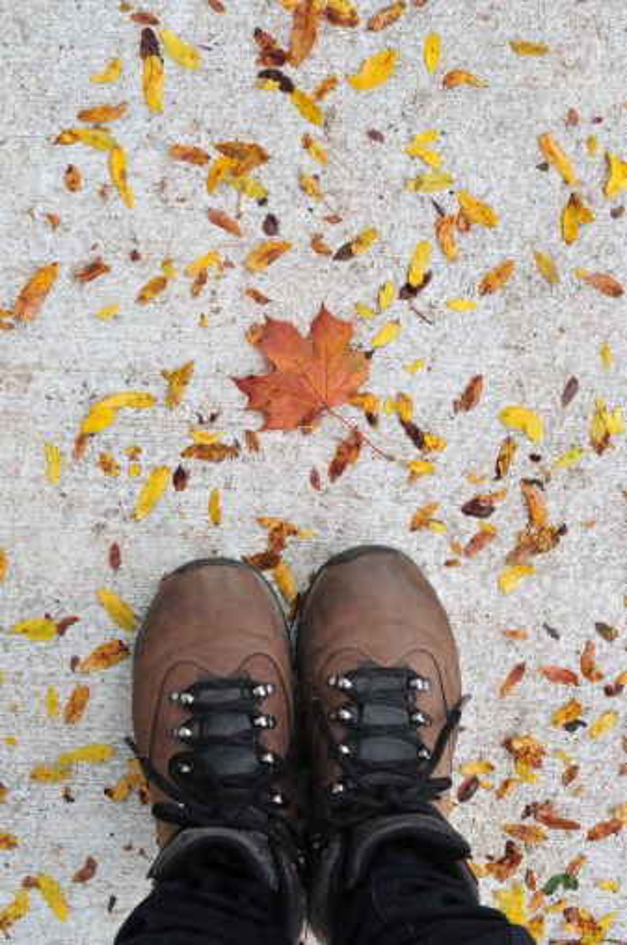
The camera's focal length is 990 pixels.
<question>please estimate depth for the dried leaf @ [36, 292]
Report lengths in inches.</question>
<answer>28.6 in.</answer>
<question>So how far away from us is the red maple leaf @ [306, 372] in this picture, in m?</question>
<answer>0.732 m.</answer>
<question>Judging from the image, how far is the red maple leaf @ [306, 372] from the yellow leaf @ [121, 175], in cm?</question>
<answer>19.8 cm.</answer>
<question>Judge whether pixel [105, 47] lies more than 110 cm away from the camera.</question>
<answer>No.</answer>
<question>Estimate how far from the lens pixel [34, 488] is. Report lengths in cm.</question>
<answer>73.1 cm.</answer>
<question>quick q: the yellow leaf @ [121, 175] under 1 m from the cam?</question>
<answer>Yes.</answer>
